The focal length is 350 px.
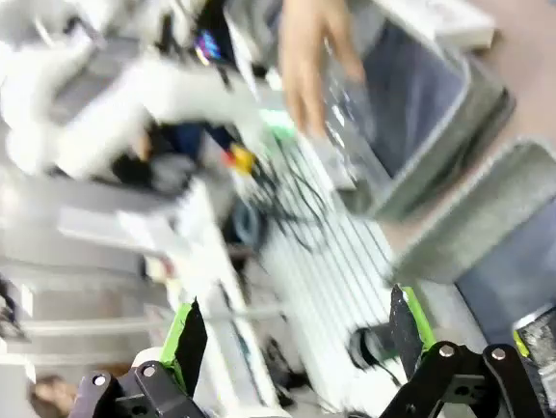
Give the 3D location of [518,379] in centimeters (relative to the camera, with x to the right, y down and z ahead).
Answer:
(6.9, 4.8, 7.5)

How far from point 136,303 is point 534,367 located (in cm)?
258.4

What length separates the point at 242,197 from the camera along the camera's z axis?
3.470ft

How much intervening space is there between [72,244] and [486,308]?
3142 millimetres

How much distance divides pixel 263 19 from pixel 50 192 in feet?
10.138

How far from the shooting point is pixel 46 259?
8.202ft

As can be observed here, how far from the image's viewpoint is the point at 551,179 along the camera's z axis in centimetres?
26.6

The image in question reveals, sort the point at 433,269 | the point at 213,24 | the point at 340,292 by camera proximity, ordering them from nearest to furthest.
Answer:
the point at 433,269 < the point at 340,292 < the point at 213,24

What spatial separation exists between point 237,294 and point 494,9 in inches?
33.99

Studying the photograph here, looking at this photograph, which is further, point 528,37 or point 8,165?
point 8,165

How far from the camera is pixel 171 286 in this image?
130.3 cm

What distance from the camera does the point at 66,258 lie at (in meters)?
2.616

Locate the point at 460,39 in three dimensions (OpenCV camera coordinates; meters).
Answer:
(0.191, -0.181, 0.307)

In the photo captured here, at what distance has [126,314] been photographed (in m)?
2.348

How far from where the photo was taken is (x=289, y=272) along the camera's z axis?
0.918 m

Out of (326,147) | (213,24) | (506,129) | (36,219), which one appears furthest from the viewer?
(36,219)

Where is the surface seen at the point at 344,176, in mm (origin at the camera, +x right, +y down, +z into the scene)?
(89, -44, 463)

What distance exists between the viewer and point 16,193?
105.57 inches

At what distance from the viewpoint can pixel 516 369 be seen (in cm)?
8.0

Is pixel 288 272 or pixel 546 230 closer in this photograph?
pixel 546 230

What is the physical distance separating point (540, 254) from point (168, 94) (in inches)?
28.63

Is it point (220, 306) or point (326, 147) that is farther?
point (220, 306)

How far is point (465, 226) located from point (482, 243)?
2.8 centimetres
